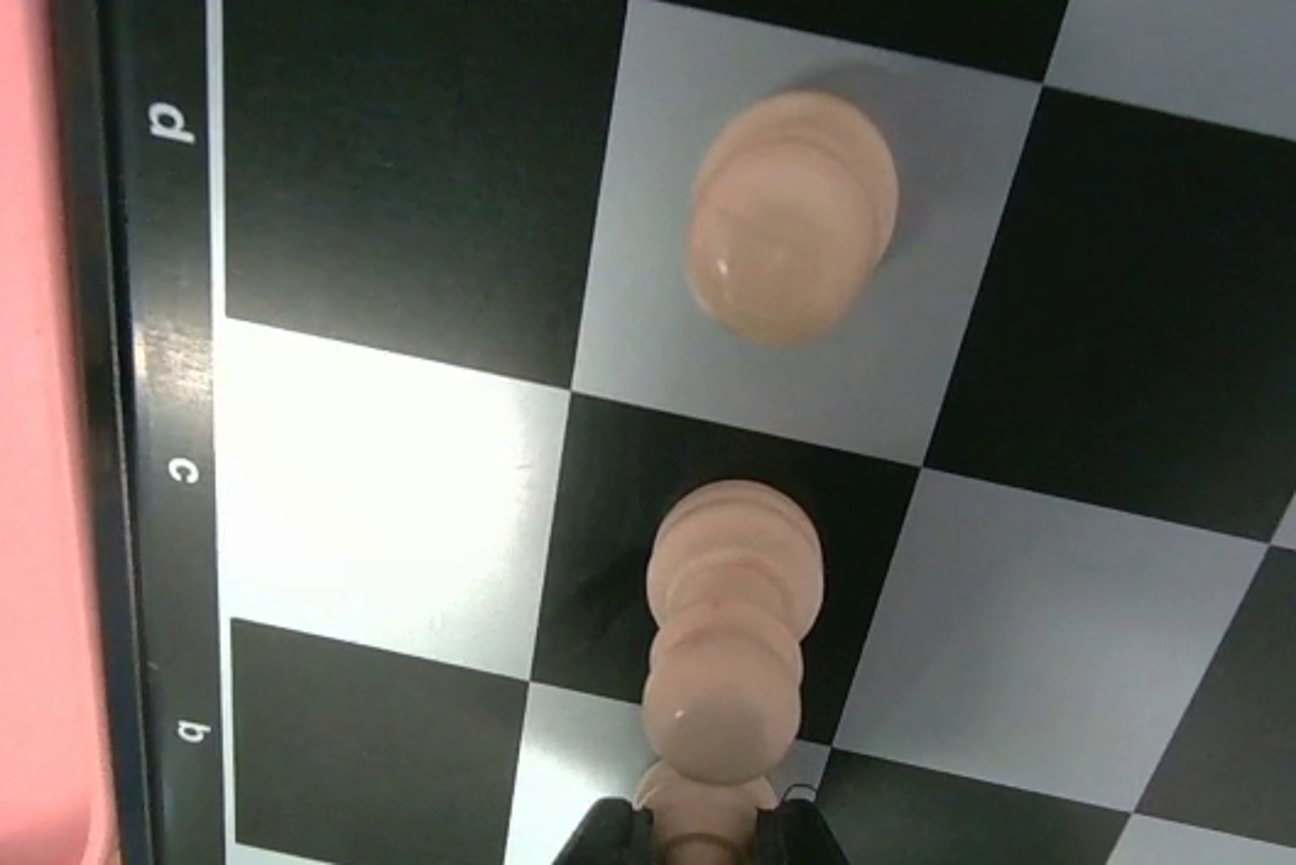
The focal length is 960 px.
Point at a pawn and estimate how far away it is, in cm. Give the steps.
Pixel: (736, 579)
Edge pixels: (660, 629), (802, 635)
Apparent size = √((802 − 660)² + (635 − 629)²) = 142 px
True size ≈ 1.1 cm
Distance = focal length × true size / apparent size = 960 × 1.1 / 142 = 7.4 cm
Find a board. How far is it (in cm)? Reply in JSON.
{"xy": [1128, 454], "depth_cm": 8.2}
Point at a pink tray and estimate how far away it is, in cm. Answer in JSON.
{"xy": [13, 804], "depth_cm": 13.0}
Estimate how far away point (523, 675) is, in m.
0.098
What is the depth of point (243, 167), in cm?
7.9
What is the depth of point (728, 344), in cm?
8.2
